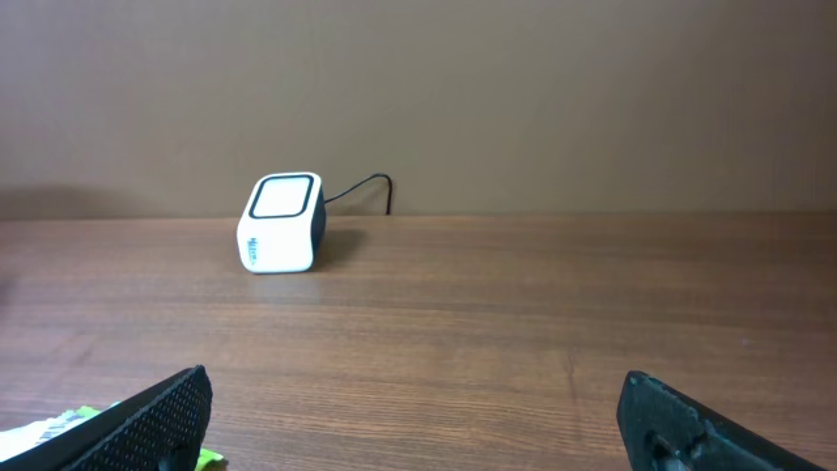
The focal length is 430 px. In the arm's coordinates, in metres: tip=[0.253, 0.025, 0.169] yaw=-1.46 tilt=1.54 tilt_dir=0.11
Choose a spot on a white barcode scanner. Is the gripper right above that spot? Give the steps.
White barcode scanner: pixel (280, 230)
Spot straight below the gripper: below the picture
Error right in the picture ≈ -0.164 m
Error up in the picture ≈ 0.366 m
Picture right, in the arm's axes = (cos(yaw), sin(yaw)) = (cos(-1.46), sin(-1.46)) = (0.111, -0.994)
Picture up, in the arm's axes = (-sin(yaw), cos(yaw)) = (0.994, 0.111)
Move = error right * picture right + error up * picture up = -0.164 * (0.111, -0.994) + 0.366 * (0.994, 0.111) = (0.346, 0.204) m
Target = tip + move = (0.253, 0.025) + (0.346, 0.204) = (0.599, 0.229) m
Length of the move = sqrt(0.346^2 + 0.204^2) = 0.402 m
Lined up (within 0.02 m)? 0.402 >= 0.02, so no
